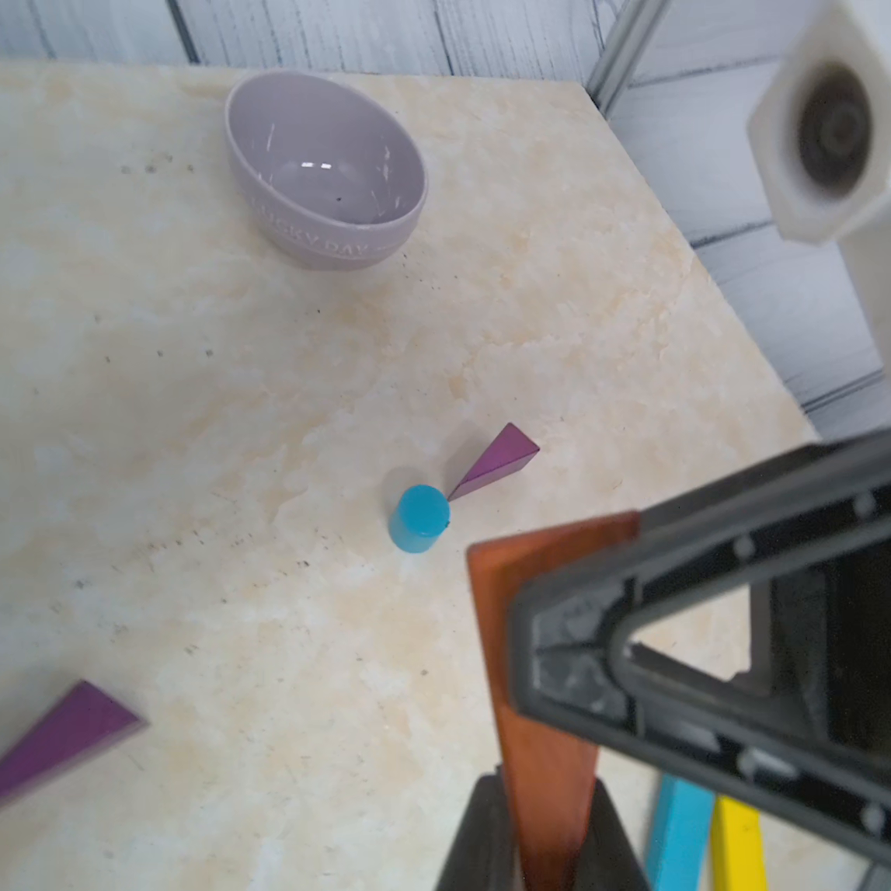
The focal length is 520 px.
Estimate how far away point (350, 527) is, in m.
0.293
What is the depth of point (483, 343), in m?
0.387
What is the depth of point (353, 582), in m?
0.283
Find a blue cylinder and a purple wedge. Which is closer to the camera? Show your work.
Blue cylinder: at (419, 516), depth ≈ 28.1 cm
Purple wedge: at (498, 461), depth ≈ 32.2 cm
Comparison: 28.1 < 32.2
Closer to the camera: blue cylinder
